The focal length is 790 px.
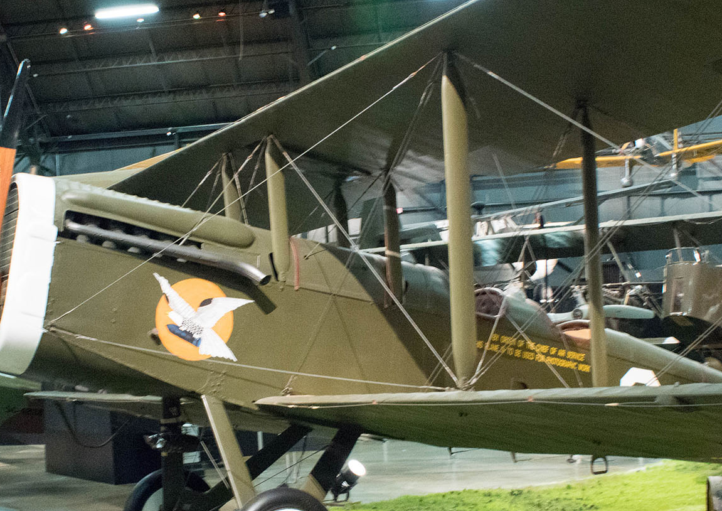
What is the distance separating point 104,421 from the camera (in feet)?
30.0

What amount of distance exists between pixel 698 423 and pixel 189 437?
323cm

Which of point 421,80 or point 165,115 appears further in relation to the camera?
point 165,115

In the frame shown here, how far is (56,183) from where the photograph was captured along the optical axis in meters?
4.10

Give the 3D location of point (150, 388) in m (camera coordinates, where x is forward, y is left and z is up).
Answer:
(4.39, 1.15, -0.73)

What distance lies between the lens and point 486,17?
12.3 ft

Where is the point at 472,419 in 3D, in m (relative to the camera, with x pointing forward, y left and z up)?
(3.64, -0.52, -0.77)

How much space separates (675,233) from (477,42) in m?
8.21

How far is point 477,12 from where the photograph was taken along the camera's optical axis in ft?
12.2

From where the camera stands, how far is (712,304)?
9.74 meters

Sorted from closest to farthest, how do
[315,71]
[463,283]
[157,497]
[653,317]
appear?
[463,283]
[157,497]
[653,317]
[315,71]

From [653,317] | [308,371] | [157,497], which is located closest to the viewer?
[308,371]

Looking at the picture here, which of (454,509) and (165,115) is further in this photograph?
(165,115)

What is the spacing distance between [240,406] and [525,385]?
2069 mm

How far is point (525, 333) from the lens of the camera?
5.46 meters

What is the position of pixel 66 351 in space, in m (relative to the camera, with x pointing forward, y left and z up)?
(4.02, 1.47, -0.48)

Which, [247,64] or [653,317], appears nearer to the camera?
[653,317]

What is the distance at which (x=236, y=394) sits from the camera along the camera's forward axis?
172 inches

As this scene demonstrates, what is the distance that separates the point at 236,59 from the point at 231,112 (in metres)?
1.87

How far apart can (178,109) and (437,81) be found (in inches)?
649

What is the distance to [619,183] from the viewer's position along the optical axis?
64.6 ft

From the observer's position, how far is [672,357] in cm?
628

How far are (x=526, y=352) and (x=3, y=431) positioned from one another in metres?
7.78
